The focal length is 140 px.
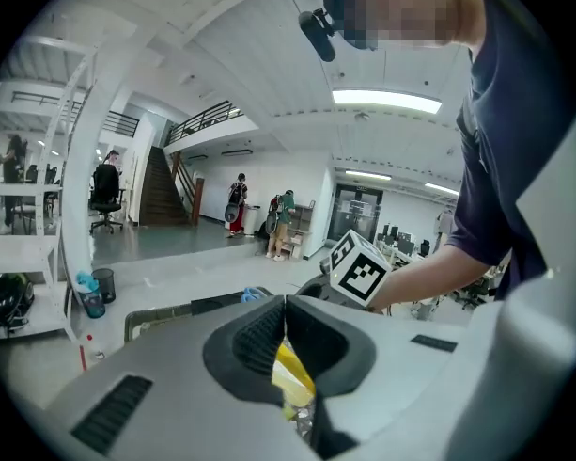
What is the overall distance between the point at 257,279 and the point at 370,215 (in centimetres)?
483.8

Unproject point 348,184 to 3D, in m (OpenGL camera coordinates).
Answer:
(2.412, 1.816, -5.292)

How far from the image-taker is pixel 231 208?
3364mm

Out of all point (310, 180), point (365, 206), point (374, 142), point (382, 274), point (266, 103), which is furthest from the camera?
point (365, 206)

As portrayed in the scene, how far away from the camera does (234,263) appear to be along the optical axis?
7.954ft

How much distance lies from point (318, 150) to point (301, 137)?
58.0cm

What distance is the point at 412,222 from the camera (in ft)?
14.068

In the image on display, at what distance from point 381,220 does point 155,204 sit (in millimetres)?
7198

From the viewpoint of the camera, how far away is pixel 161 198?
10.205 feet

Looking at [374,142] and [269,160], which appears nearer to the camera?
[374,142]

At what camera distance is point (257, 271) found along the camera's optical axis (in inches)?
92.89

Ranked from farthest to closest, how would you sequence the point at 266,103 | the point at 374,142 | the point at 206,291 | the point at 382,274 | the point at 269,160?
the point at 269,160
the point at 374,142
the point at 266,103
the point at 206,291
the point at 382,274

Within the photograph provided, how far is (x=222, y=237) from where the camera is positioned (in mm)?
2957

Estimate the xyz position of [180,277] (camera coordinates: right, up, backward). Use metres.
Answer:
(-1.411, -0.626, -1.569)

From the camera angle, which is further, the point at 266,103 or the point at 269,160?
the point at 269,160

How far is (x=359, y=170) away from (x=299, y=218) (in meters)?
2.011

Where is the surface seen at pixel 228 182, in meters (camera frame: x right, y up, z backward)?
(-1.996, 1.632, -4.430)

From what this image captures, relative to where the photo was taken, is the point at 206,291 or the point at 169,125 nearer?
the point at 206,291

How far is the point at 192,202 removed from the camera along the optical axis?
3.493 m

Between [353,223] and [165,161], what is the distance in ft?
26.072

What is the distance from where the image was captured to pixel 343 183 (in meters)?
5.367

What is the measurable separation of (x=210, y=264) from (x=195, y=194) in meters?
2.260

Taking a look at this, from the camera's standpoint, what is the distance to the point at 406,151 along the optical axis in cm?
229.6
